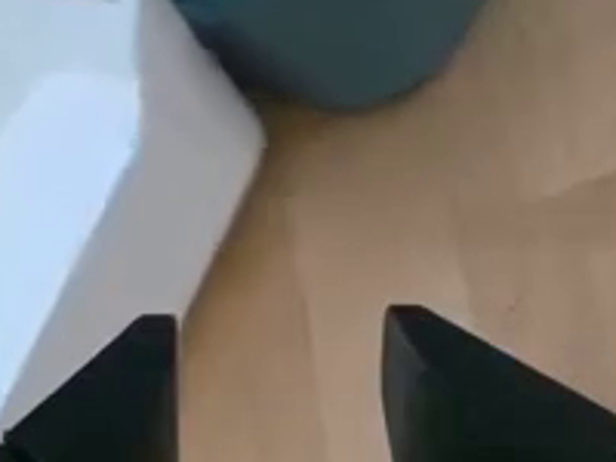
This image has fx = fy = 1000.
Prompt: What is the depth value of the surface at (x=589, y=20)? Give it in cm. Number only.
Response: 30

Prompt: What is the depth value of the surface at (x=512, y=93)? Give it in cm. Number only.
Response: 30

Prompt: What is the depth value of the surface at (x=306, y=386)? Give it in cm. Number only.
Response: 29

